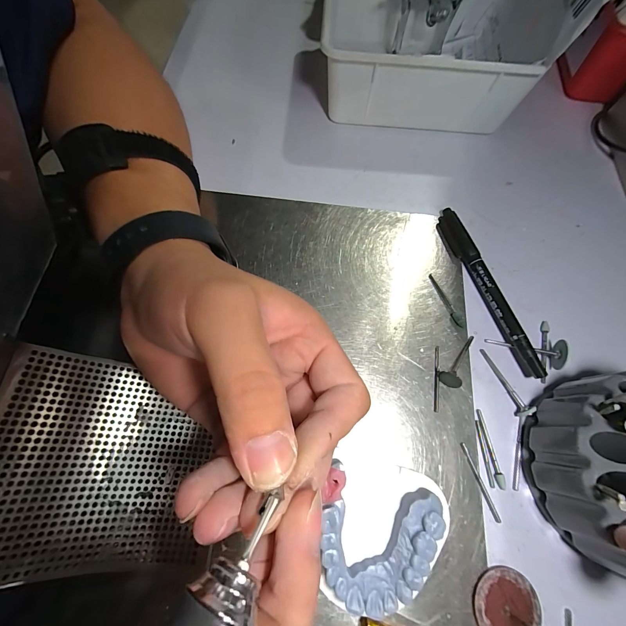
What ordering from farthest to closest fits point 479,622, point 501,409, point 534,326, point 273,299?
point 534,326 > point 501,409 > point 479,622 > point 273,299

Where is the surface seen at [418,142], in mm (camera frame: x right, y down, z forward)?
(95, -153, 272)

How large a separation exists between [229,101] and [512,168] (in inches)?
10.58

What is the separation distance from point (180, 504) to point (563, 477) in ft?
0.591

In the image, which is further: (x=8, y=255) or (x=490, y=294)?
(x=490, y=294)

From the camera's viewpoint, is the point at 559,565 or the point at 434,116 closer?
the point at 559,565

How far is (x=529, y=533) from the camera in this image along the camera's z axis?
0.171 m

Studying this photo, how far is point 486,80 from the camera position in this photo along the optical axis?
0.228 m

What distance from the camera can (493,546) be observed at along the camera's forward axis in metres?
0.168

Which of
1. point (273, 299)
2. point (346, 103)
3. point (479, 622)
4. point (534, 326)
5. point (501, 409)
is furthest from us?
point (346, 103)

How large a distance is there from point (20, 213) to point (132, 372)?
0.099 metres

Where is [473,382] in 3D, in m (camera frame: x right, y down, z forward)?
(0.107, 0.046, 0.200)

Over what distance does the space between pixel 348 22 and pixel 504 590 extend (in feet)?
1.581

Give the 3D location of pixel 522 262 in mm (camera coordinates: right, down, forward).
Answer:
(164, -40, 237)

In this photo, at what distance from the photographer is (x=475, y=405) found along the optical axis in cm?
19.5

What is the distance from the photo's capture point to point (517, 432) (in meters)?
0.190

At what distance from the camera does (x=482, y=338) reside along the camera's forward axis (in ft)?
0.692

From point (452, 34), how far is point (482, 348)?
0.315 meters

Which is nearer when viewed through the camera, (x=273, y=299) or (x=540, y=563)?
(x=273, y=299)

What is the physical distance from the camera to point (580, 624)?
0.157 metres

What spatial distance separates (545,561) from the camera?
0.166 meters

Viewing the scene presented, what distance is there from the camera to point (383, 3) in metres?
0.287

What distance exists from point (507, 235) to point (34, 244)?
12.55 inches
